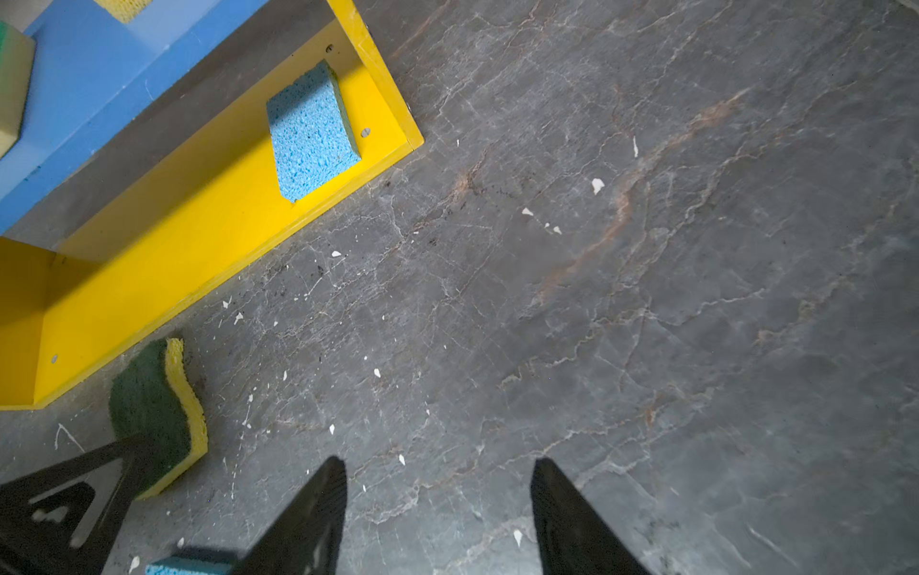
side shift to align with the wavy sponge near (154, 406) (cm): left by 24.2
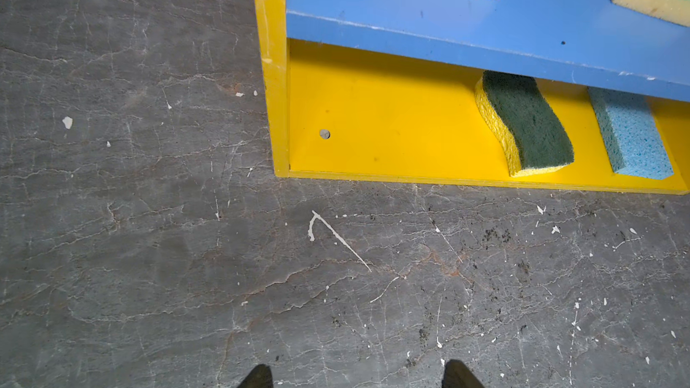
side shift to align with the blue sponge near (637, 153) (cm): right by 32.1
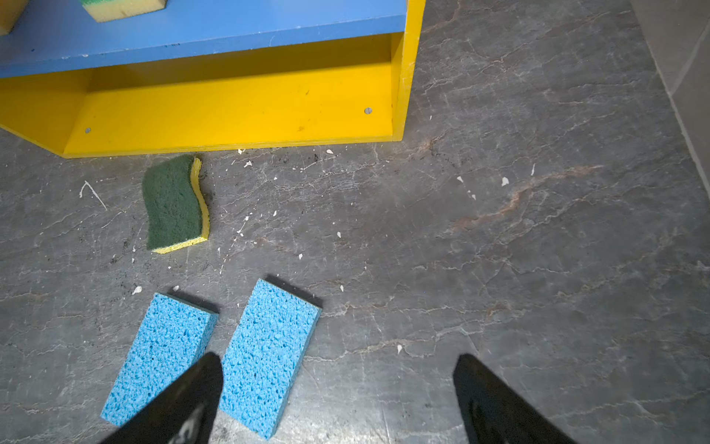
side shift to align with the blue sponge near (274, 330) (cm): left by 7.1
